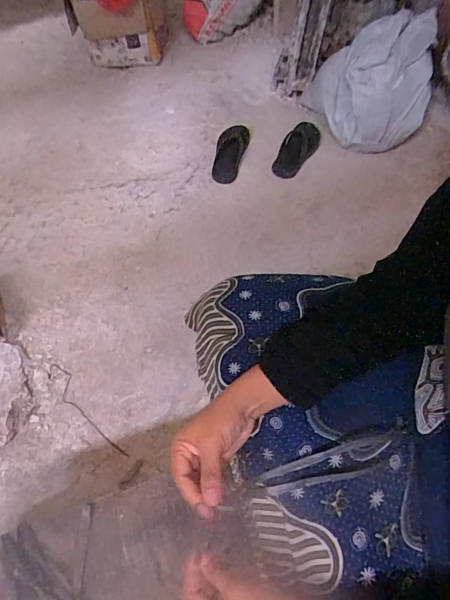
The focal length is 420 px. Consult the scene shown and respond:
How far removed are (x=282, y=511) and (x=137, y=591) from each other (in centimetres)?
25.9

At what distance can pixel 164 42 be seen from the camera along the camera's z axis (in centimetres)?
181.8

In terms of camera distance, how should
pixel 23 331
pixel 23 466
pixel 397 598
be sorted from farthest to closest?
pixel 23 331, pixel 23 466, pixel 397 598

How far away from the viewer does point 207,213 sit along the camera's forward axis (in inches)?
57.67

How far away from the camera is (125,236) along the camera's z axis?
1.475 m

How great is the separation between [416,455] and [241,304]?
25.1 centimetres

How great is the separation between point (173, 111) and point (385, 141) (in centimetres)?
87.1

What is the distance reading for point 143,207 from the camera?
152.0cm

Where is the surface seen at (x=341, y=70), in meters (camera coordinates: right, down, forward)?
(0.412, -0.810, 1.477)

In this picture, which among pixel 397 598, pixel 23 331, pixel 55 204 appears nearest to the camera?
pixel 397 598

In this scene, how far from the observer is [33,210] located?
5.165ft

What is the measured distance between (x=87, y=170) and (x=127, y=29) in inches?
25.48

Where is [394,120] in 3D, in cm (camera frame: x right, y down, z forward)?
(58.3, -61.8, 144.5)

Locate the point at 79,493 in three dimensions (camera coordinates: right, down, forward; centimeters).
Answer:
(-39.0, 52.0, 111.5)

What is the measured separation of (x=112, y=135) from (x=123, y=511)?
1.568m

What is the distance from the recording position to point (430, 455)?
0.432 m

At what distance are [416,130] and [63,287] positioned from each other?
1321mm

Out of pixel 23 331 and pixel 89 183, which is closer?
pixel 23 331

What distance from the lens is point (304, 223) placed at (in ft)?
4.604

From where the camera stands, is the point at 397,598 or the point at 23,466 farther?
the point at 23,466

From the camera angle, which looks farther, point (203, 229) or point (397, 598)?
point (203, 229)

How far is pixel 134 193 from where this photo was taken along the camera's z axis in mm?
1552

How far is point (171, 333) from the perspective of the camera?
1.291 m
